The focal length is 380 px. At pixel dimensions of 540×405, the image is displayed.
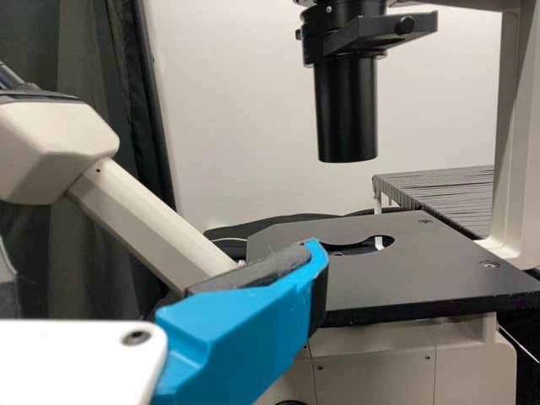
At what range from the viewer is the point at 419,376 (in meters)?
0.277

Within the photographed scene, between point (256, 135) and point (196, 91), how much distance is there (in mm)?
204

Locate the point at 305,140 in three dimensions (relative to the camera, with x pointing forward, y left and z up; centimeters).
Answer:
(105.9, -10.8, 16.5)

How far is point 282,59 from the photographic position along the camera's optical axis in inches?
39.87

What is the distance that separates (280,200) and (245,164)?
0.470ft

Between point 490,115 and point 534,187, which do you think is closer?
point 534,187

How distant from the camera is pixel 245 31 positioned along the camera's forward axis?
100.2cm

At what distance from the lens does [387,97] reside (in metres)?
1.023

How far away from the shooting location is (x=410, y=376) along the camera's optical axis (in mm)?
278

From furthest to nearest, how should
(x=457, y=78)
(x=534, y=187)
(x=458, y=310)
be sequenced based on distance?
(x=457, y=78)
(x=534, y=187)
(x=458, y=310)

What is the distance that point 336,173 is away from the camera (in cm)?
107.6

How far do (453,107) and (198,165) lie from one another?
0.715m

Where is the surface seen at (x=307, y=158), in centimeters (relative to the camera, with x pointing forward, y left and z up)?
(107.0, -11.4, 11.7)

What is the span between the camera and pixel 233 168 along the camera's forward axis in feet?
3.566

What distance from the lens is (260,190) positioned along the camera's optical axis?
1.098m

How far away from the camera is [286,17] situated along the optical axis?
0.990m

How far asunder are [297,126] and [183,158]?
336 millimetres

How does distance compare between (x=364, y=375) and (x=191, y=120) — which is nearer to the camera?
(x=364, y=375)

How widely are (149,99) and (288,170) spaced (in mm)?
424

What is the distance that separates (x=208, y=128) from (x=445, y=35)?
0.666 metres

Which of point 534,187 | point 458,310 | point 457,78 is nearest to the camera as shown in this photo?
point 458,310

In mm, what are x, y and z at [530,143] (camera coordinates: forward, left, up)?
(332, -229, 48)
